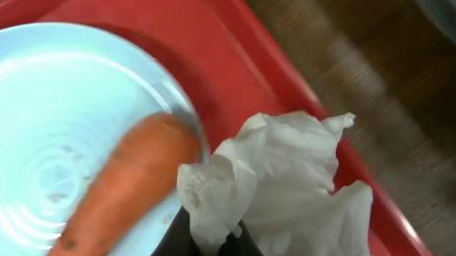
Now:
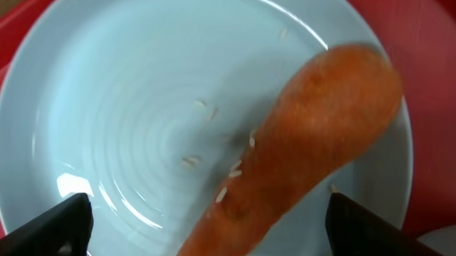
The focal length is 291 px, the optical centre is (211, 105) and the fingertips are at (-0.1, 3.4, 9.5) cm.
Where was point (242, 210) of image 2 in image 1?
[72, 242]
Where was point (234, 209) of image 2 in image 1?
[66, 241]
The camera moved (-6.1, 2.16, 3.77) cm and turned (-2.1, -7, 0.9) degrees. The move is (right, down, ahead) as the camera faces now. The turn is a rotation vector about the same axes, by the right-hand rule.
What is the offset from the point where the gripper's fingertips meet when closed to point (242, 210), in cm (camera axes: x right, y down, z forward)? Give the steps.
Match in image 1: (72, 242)
Lens distortion: small
With the camera's turn undone = (72, 242) rotated by (2.1, 7, -0.9) degrees = (117, 225)
Shift in x = 117 - 242 = -125 px
Pixels from centre = 117 - 211 = -94 px
Depth = (focal length * move right - pixels from centre * move ahead) / shift = (291 * (-6.1) - (-94) * 3.77) / (-125) = (-1775.1 - (-354.38)) / (-125) = -1420.72 / (-125) = 11.4 cm
Right of the camera = (x - centre x) * depth / focal length = (242 - 211) * 11.4 / 291 = 1.2 cm
Down from the camera = (y - centre y) * depth / focal length = (210 - 105) * 11.4 / 291 = 4.1 cm
Offset = (right, down, depth) - fingertips = (1.2, 4.1, 11.4) - (-0.1, 3.4, 9.5) = (1.3, 0.7, 1.9) cm
Between the fingers? maybe
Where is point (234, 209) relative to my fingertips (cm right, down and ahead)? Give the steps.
Match in image 1: (66, 241)
Lens distortion: small
With the camera's turn undone = (66, 241) rotated by (2.1, 7, -0.9) degrees = (112, 224)
Shift in x = 112 - 234 = -122 px
Pixels from centre = 112 - 211 = -99 px
Depth = (focal length * move right - pixels from centre * move ahead) / shift = (291 * (-6.1) - (-99) * 3.77) / (-122) = (-1775.1 - (-373.23)) / (-122) = -1401.87 / (-122) = 11.5 cm
Right of the camera = (x - centre x) * depth / focal length = (234 - 211) * 11.5 / 291 = 0.9 cm
Down from the camera = (y - centre y) * depth / focal length = (209 - 105) * 11.5 / 291 = 4.1 cm
Offset = (right, down, depth) - fingertips = (0.9, 4.1, 11.5) - (-0.1, 3.4, 9.5) = (1.0, 0.7, 2.0) cm
Between the fingers? no
